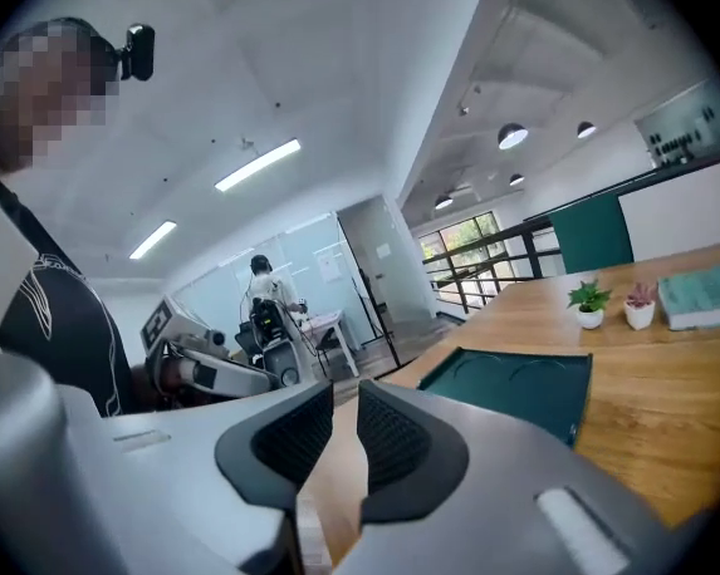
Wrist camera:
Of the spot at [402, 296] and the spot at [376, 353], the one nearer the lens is the spot at [376, 353].
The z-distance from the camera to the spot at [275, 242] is 3.12 metres.
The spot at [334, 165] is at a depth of 2.97 metres.
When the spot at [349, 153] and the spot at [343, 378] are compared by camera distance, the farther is the spot at [349, 153].
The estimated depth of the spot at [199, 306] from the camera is 3.13 metres.
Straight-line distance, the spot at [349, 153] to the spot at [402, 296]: 2.72 metres.
